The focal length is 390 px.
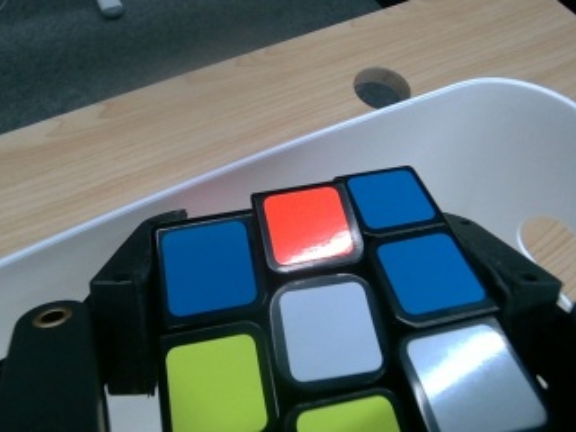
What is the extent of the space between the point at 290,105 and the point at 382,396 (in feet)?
0.933

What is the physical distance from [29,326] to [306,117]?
280 mm

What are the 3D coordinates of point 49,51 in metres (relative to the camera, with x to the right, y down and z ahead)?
(-0.756, -0.522, 1.188)

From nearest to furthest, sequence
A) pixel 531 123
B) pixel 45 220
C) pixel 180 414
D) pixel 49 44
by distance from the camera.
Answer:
1. pixel 180 414
2. pixel 531 123
3. pixel 45 220
4. pixel 49 44

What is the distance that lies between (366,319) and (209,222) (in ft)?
0.121

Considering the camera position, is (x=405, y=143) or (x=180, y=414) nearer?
(x=180, y=414)

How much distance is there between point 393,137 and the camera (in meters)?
0.142

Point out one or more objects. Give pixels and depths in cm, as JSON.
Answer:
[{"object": "wooden bench", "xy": [63, 180], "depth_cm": 26.7}, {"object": "white plastic bin", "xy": [513, 135], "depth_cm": 15.5}]

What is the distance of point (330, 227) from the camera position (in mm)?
82

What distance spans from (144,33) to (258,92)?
3.801 ft

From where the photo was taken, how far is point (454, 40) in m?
0.380

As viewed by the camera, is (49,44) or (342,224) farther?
(49,44)

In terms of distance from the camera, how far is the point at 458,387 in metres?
0.062

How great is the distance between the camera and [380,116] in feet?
0.417

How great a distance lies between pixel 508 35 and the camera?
1.284ft

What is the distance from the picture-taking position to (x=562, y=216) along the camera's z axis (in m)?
0.158

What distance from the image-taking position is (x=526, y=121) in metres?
0.148

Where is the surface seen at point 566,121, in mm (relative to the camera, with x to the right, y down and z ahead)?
(96, -33, 140)
